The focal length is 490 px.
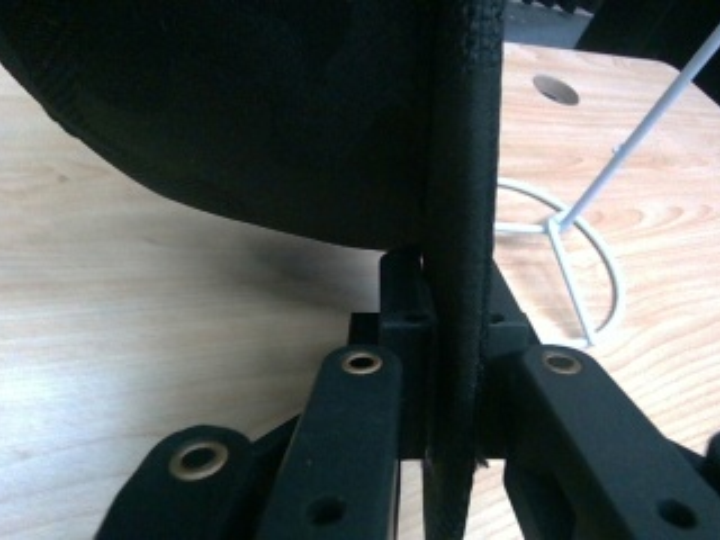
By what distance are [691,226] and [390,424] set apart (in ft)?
1.350

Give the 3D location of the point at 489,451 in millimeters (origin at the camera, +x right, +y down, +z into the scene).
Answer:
(23, 32, 84)

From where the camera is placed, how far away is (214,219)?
260 mm

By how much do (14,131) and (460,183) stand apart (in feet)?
0.928

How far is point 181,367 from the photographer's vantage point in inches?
8.15

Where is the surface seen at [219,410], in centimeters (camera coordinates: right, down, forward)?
(-5.6, 5.7, 19.9)

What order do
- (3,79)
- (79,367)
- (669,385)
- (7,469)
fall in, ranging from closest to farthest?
(7,469)
(79,367)
(669,385)
(3,79)

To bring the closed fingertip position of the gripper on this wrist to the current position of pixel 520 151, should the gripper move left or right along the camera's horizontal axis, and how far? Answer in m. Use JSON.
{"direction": "right", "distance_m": 0.111}

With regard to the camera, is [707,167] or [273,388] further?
[707,167]

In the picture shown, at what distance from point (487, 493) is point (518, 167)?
24.3 centimetres

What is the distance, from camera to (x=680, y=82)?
20.5 centimetres

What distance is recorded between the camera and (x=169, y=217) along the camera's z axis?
254 millimetres

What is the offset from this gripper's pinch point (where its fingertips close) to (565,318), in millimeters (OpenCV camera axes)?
(104, 21, 164)

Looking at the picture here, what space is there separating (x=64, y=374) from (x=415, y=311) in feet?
0.552

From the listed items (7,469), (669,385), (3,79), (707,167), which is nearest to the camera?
(7,469)

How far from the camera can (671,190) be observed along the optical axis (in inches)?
15.78

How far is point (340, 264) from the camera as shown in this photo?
0.262m

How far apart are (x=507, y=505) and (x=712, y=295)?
23.7 cm

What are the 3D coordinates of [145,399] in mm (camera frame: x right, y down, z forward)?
(-84, 51, 196)

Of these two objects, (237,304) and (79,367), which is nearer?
(79,367)

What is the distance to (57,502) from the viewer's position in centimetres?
16.8

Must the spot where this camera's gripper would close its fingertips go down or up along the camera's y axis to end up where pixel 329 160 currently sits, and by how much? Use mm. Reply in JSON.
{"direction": "up", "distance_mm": 34}

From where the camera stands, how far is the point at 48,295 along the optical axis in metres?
0.213

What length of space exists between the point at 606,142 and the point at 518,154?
0.108m

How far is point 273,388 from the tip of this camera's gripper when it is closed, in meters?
0.119

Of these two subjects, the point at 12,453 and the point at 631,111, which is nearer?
the point at 12,453

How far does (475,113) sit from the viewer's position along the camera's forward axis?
6.6cm
